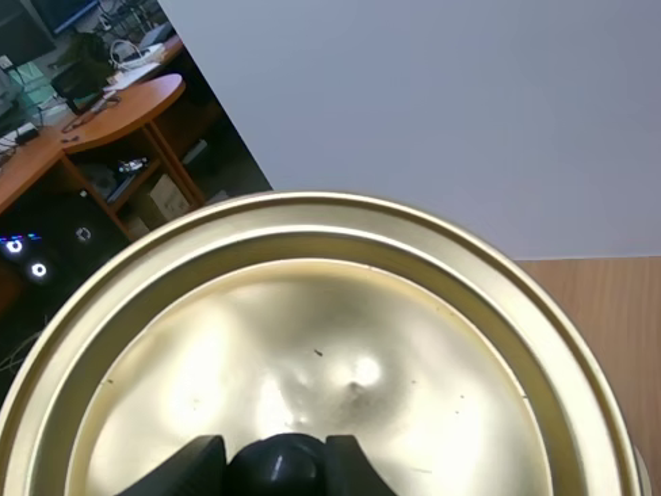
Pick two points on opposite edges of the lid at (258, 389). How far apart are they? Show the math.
Physical size ≈ 15.5 cm
Endpoints: (29, 356), (630, 444)
Apparent size = sqrt((630 - 29)^2 + (444 - 356)^2) = 607 px
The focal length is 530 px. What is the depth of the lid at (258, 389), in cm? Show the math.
Distance = focal length * physical size / apparent size = 530 * 15.5 / 607 = 13.5 cm
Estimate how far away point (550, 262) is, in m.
0.581
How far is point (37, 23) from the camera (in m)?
2.159
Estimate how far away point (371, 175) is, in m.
0.582
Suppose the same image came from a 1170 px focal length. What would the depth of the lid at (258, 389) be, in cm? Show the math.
Distance = focal length * physical size / apparent size = 1170 * 15.5 / 607 = 29.9 cm
